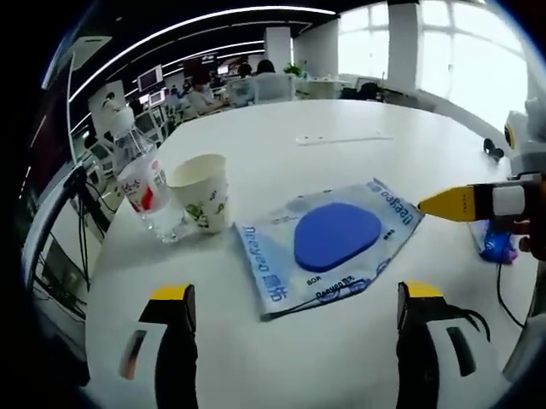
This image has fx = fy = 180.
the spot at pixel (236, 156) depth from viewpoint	369 millimeters
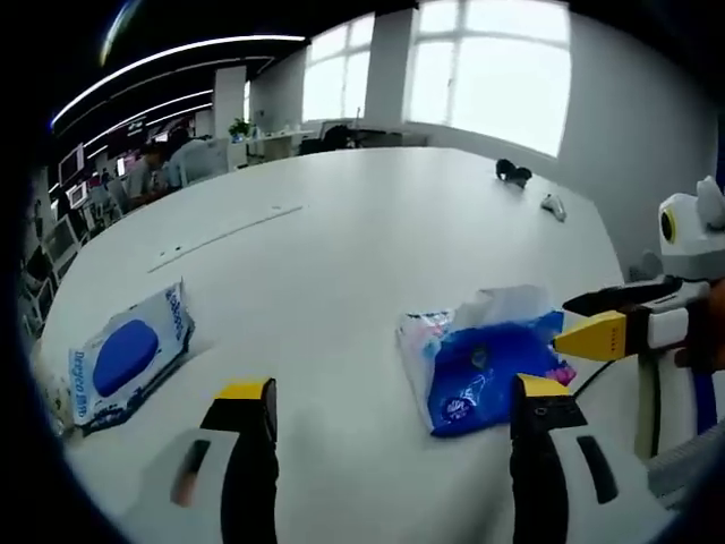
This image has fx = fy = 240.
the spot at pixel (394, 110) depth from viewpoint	2321 millimeters
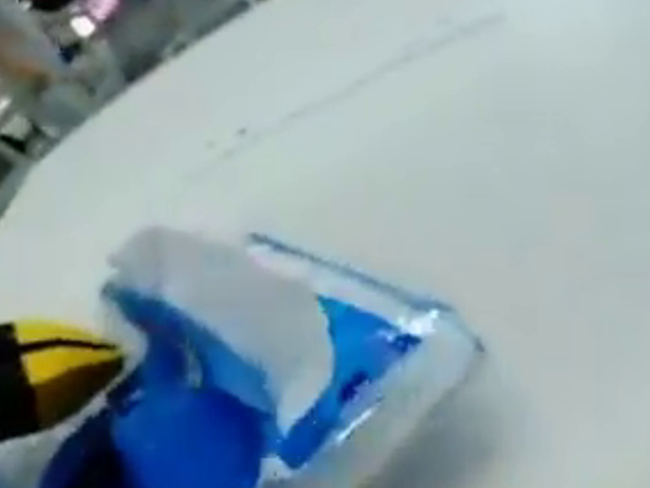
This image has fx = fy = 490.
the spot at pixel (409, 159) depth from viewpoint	263 millimeters
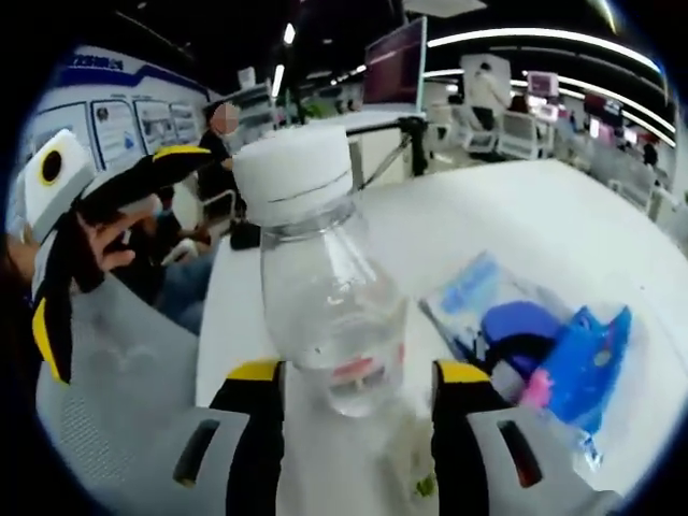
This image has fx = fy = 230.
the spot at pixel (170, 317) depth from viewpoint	494 millimeters
